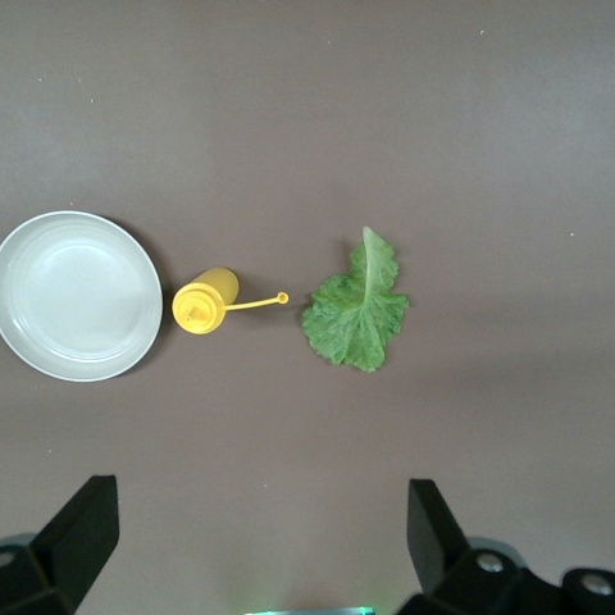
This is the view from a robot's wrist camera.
To line the green lettuce leaf up with the gripper, the robot's other arm would have to move it in this image to the left.
Left/right direction to push the yellow squeeze bottle to the green lettuce leaf: right.
Gripper direction (vertical, image) to get away from the yellow squeeze bottle: down.
